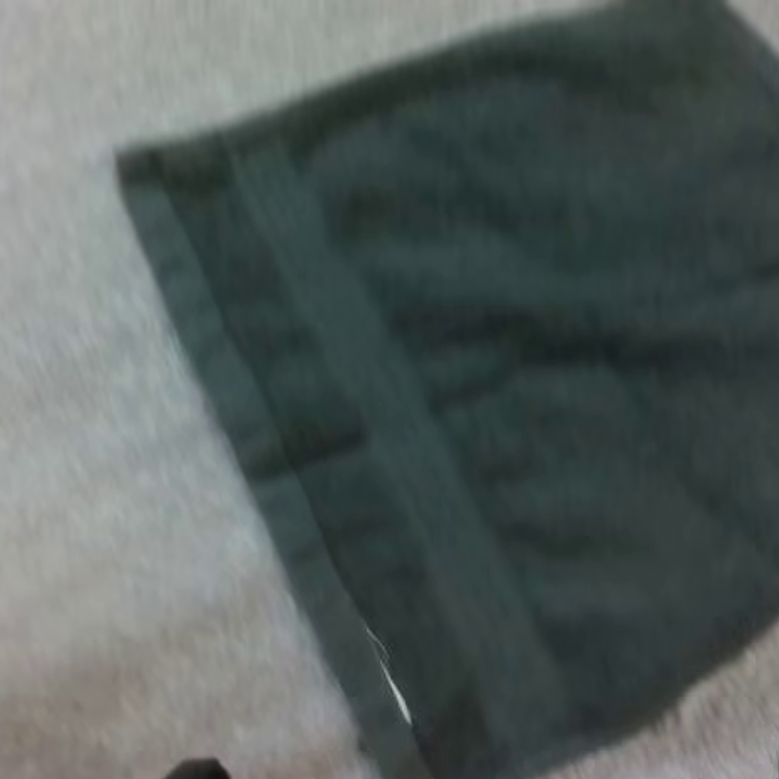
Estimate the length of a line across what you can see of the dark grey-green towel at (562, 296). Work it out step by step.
True size ≈ 26.1 cm
Endpoints: (451, 48), (724, 658)
Size in the image = √((724 − 451)² + (658 − 48)²) = 668 px
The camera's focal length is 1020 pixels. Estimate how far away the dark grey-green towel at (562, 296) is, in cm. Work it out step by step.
Depth = focal length × true size ÷ size in the image = 1020 × 26.1 ÷ 668 = 39.9 cm
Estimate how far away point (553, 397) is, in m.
0.379
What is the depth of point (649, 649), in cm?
35.5
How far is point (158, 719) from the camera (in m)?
0.328
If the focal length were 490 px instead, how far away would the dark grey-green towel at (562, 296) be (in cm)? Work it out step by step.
Depth = focal length × true size ÷ size in the image = 490 × 26.1 ÷ 668 = 19.1 cm
